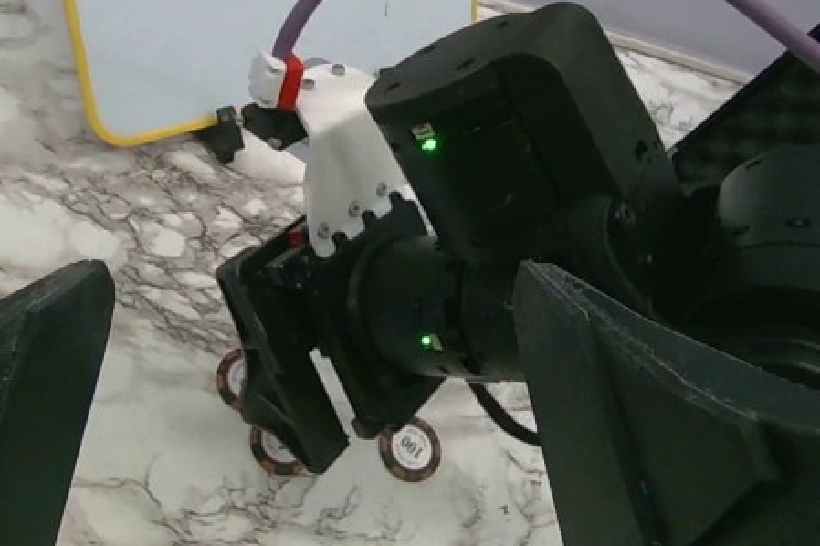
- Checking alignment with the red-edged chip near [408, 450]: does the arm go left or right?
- For the red-edged chip near [408, 450], it's right.
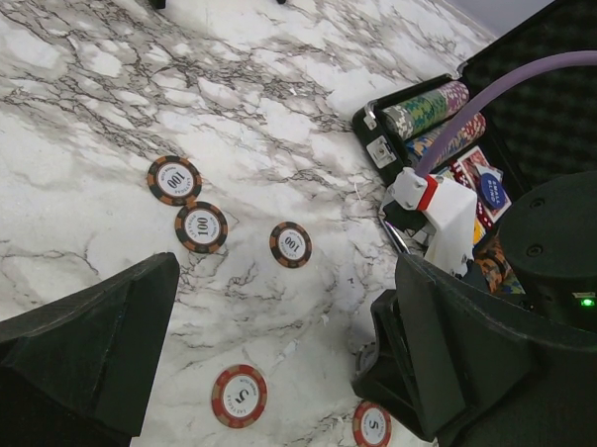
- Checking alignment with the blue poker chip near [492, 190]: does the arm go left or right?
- For the blue poker chip near [492, 190], it's right.
